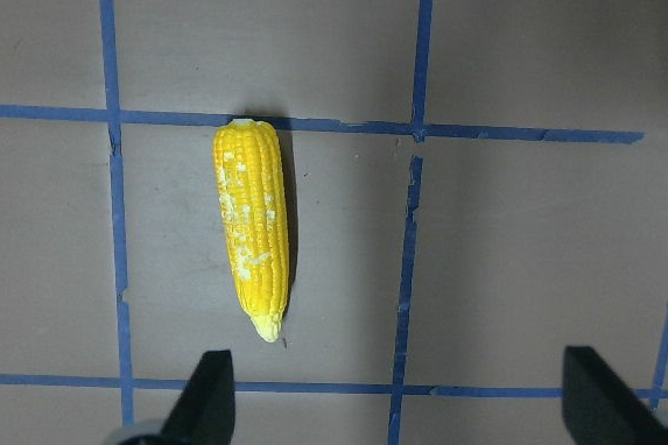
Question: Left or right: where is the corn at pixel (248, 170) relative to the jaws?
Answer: Left

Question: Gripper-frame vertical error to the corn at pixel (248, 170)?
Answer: 0.029 meters up

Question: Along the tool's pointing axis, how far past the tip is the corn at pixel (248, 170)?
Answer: ~0.233 meters

